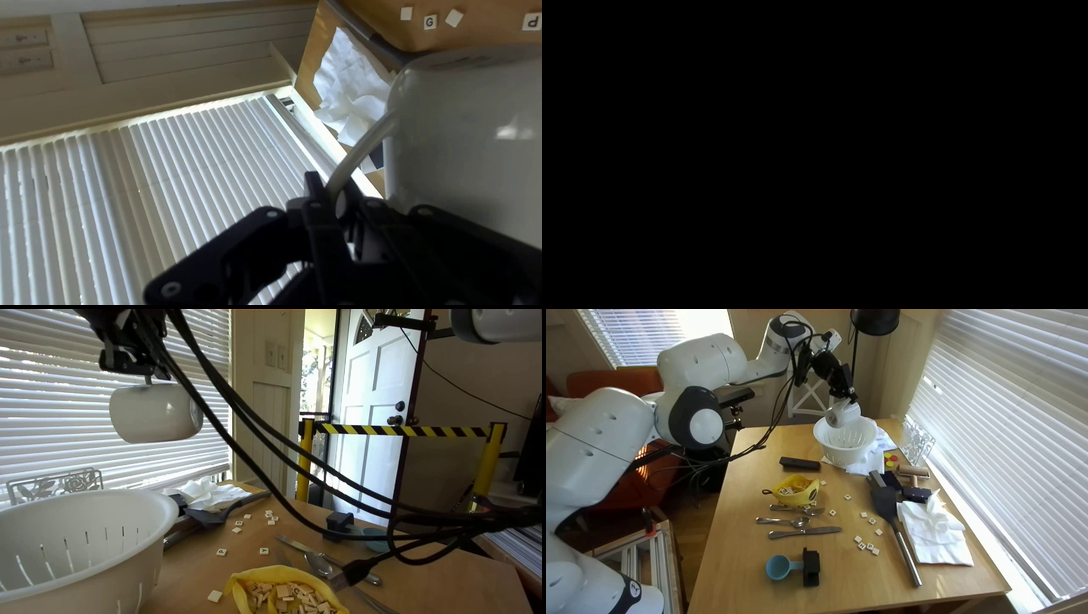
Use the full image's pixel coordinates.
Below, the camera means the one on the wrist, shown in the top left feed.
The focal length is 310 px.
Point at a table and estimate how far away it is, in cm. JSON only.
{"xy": [491, 25], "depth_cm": 40.0}
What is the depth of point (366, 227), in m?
0.120
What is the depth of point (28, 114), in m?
0.688
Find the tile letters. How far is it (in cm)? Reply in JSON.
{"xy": [430, 21], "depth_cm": 46.0}
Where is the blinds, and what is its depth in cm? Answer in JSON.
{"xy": [168, 190], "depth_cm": 65.1}
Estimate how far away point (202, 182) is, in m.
0.677
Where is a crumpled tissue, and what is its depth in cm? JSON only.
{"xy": [351, 89], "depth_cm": 59.8}
